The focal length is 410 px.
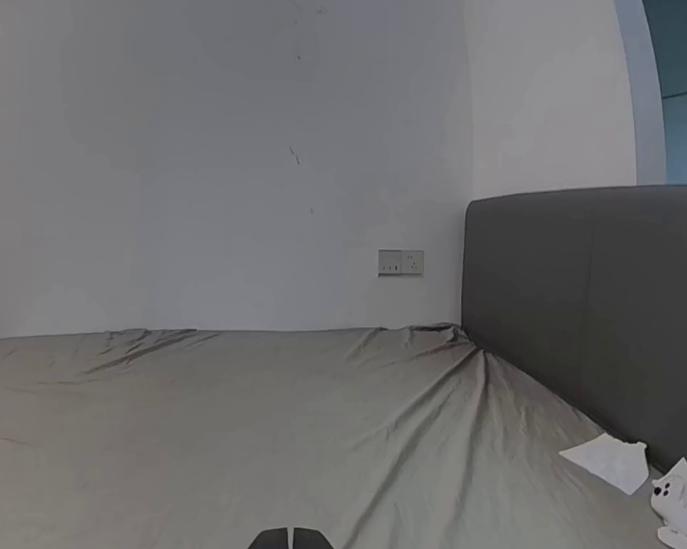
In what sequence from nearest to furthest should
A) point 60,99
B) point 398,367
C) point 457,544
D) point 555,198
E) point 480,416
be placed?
point 457,544, point 480,416, point 555,198, point 398,367, point 60,99

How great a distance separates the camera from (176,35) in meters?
1.333

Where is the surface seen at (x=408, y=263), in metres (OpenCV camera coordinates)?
(0.246, -0.047, 1.538)

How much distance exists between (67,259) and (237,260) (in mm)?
695

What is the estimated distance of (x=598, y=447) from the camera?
0.636m

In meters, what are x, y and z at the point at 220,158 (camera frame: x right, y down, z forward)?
(-0.432, -0.437, 1.410)

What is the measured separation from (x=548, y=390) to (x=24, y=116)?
6.815 feet

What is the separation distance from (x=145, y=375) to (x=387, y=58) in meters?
1.396

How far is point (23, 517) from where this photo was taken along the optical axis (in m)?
0.374

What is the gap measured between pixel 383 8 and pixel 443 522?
1.694 meters

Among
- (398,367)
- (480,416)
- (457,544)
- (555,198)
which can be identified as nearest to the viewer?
(457,544)

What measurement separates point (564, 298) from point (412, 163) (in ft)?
2.655

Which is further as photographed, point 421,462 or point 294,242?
point 294,242

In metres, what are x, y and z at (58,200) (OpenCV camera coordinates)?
(-1.094, -0.343, 1.327)

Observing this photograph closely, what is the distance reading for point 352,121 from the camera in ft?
4.791

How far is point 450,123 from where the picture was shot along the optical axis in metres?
1.505

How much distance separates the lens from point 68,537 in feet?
1.180

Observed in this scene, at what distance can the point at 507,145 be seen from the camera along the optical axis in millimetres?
1270

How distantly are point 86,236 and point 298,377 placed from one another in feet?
3.389

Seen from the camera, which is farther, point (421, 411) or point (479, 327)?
point (479, 327)

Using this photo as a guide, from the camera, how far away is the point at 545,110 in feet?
3.412

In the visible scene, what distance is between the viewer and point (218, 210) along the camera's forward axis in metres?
1.427

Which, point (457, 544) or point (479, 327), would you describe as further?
point (479, 327)
